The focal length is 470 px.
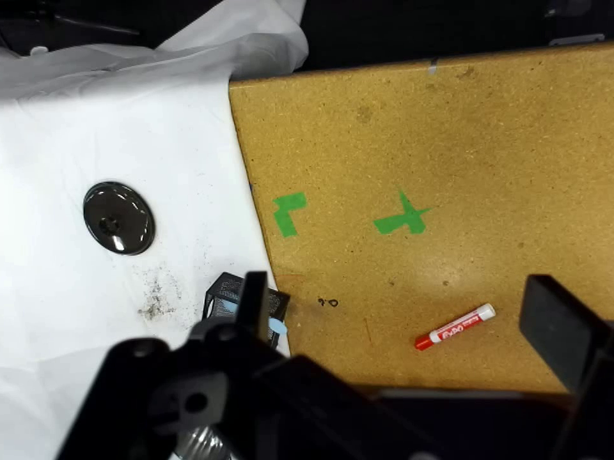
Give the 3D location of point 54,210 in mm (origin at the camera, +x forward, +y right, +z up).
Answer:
(754, -403, 31)

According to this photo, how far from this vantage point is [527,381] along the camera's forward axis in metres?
0.672

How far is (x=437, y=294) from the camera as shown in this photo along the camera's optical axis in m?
0.650

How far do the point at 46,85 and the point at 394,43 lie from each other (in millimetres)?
742

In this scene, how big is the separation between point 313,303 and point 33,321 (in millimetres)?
551

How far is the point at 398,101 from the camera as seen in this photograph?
0.550 m

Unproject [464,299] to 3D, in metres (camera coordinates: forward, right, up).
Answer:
(0.642, 0.216, -0.095)

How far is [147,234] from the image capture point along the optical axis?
725 mm

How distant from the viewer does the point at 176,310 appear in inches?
30.89

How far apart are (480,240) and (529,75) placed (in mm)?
205

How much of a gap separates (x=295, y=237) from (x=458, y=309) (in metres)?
0.250

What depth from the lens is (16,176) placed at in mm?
743

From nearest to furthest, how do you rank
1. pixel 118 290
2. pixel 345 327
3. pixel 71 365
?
pixel 345 327, pixel 118 290, pixel 71 365

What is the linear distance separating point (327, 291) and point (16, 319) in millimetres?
614

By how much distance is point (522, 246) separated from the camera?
23.19 inches

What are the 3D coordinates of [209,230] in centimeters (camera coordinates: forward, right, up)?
(69.9, -14.5, -0.2)

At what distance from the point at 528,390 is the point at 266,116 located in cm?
53.8

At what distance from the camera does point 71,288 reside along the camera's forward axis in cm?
82.2

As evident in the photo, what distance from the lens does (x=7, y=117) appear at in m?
0.699

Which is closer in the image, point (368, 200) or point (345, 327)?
point (368, 200)

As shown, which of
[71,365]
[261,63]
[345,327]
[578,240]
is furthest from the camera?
[71,365]

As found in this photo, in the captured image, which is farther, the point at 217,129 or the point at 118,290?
the point at 118,290

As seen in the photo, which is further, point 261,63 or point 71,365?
point 71,365
